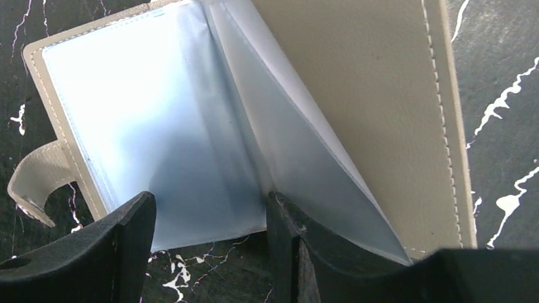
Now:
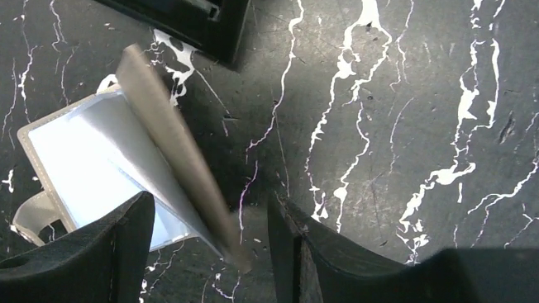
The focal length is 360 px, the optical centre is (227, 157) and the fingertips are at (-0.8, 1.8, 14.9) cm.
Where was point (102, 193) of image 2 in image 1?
[140, 153]
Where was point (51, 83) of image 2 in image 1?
out of view
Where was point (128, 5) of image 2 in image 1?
out of view
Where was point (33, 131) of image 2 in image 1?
[49, 50]
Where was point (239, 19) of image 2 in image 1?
out of view
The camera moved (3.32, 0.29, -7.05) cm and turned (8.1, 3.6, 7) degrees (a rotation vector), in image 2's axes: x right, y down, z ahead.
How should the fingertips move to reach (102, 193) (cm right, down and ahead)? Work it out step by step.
Same point in image 1: (140, 153)
Lens distortion: small
With the camera's turn undone = (140, 153) rotated by (-8.1, -3.6, -7) degrees = (118, 217)
Shift in y = 217 - 193 = 24 px
Pixels from centre = 217 - 157 = 60 px
Depth = (focal length * move down - pixels from centre * move ahead) / shift = (360 * 0.29 - 60 * (-7.05)) / 24 = (104.4 - (-423)) / 24 = 527.4 / 24 = 22.0 cm
Right of the camera = (x - centre x) * depth / focal length = (102 - 227) * 22.0 / 360 = -7.6 cm
Down from the camera = (y - centre y) * depth / focal length = (193 - 157) * 22.0 / 360 = 2.2 cm
From the fingertips = (right, down, depth) - fingertips = (-7.6, 2.2, 22.0) - (-0.8, 1.8, 14.9) = (-6.8, 0.4, 7.1) cm
If I closed now, would that point be between the fingertips? no
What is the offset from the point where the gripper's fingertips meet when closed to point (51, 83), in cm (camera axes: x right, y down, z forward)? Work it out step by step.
Same point in image 1: out of view, so can't triangulate
Depth by eye: about 22.0 cm
Right of the camera = (x - centre x) * depth / focal length = (51 - 227) * 22.0 / 360 = -10.8 cm
Down from the camera = (y - centre y) * depth / focal length = (83 - 157) * 22.0 / 360 = -4.5 cm
From the fingertips = (right, down, depth) - fingertips = (-10.8, -4.5, 22.0) - (-0.8, 1.8, 14.9) = (-10.0, -6.3, 7.1) cm
If I closed now, would that point be between the fingertips? no
